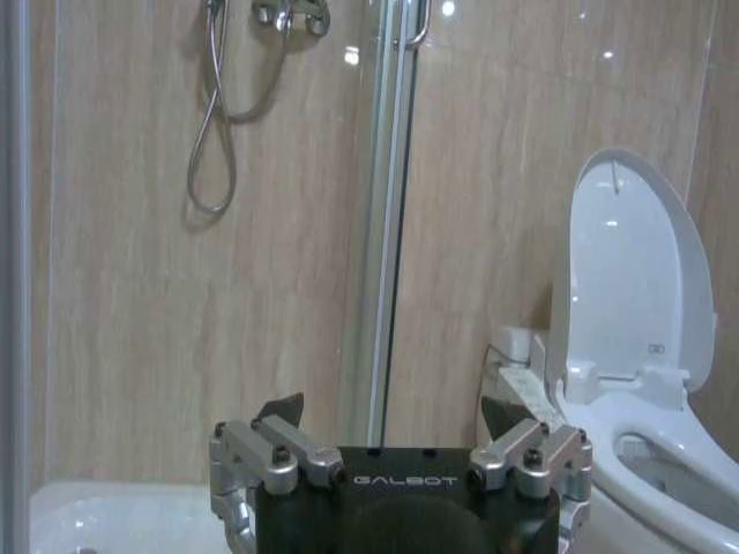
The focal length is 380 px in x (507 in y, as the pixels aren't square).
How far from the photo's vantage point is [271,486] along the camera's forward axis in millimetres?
136

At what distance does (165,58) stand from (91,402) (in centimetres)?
68.8

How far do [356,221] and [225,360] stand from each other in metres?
0.456

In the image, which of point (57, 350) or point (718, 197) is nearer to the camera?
point (57, 350)

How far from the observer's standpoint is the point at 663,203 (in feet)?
3.204

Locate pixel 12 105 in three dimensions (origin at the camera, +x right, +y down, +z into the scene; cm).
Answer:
(-27.6, -9.7, 28.3)

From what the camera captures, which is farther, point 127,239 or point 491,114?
point 491,114

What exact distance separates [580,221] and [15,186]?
1.010 metres

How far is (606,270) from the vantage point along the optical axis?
0.929 metres

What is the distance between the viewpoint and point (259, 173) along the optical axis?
1015 millimetres

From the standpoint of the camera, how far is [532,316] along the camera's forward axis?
3.872 feet

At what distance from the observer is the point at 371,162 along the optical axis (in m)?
0.801

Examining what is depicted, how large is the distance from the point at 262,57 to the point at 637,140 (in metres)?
1.191

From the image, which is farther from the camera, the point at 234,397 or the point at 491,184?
the point at 491,184

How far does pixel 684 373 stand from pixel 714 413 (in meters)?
0.374

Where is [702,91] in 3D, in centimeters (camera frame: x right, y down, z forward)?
(108.8, -46.5, 126.4)

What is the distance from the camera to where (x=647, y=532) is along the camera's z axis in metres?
0.642

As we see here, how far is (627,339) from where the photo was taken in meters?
0.925

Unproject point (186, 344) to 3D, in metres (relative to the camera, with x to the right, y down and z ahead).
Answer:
(-0.506, 0.133, 0.991)

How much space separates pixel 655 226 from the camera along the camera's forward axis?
0.970 metres

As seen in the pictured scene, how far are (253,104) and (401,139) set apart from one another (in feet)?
1.664
